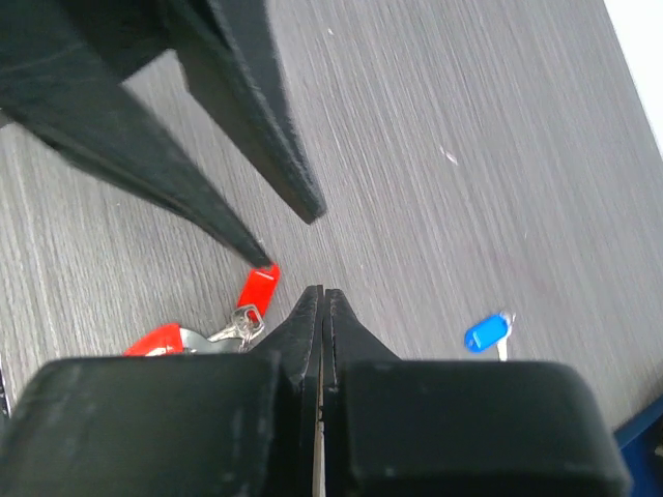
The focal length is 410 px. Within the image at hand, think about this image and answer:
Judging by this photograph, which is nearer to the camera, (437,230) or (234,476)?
(234,476)

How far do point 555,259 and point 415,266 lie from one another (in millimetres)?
165

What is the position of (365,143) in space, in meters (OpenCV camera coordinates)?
(0.028, -0.093, 0.359)

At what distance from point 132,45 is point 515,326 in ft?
1.213

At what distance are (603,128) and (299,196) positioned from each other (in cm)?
49.1

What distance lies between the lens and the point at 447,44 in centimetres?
41.5

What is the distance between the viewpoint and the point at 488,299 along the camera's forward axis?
0.373 meters

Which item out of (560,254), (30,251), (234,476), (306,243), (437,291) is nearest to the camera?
(234,476)

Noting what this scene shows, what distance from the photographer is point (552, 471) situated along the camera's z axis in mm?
29

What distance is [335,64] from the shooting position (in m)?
0.364

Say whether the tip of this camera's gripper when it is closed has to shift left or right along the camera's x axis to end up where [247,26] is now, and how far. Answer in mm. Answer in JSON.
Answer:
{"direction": "left", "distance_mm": 18}

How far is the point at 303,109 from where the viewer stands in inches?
13.54

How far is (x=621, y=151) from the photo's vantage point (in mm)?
478

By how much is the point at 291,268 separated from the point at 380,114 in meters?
0.167

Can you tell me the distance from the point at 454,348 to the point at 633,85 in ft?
1.422

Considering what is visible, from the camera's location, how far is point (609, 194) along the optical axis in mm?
457

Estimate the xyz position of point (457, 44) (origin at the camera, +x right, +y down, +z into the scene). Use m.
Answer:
(0.130, -0.213, 0.420)

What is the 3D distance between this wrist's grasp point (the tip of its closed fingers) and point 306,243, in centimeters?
17.6

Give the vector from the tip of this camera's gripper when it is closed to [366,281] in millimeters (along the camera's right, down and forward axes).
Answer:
(30, 9, 185)

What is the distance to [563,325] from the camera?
1.304 feet

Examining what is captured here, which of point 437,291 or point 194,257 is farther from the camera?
point 437,291

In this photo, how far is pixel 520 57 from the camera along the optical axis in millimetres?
449

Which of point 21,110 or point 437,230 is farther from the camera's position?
point 437,230

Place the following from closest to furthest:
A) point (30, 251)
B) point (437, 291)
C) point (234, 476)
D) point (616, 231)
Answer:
point (234, 476) → point (30, 251) → point (437, 291) → point (616, 231)

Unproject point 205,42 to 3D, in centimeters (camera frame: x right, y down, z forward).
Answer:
(-3.1, -4.9, 9.7)

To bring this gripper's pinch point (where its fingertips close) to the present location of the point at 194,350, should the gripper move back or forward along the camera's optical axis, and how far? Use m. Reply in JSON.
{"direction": "forward", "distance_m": 0.129}

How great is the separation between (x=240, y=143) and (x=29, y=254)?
208 mm
